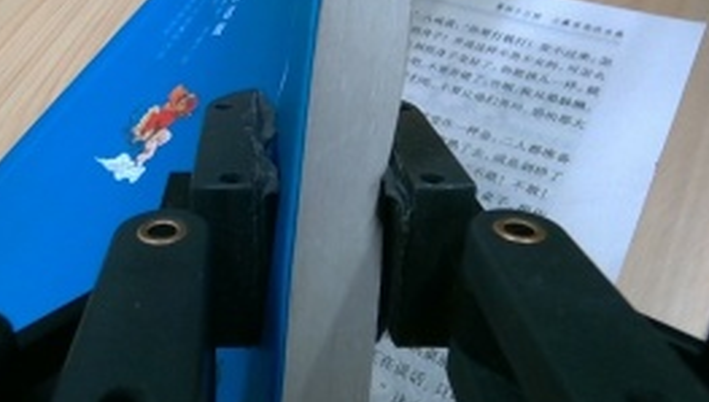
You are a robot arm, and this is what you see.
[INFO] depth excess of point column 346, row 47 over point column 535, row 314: 26mm
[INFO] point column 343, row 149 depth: 90mm
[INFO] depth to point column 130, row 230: 74mm
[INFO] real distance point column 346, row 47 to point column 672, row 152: 134mm
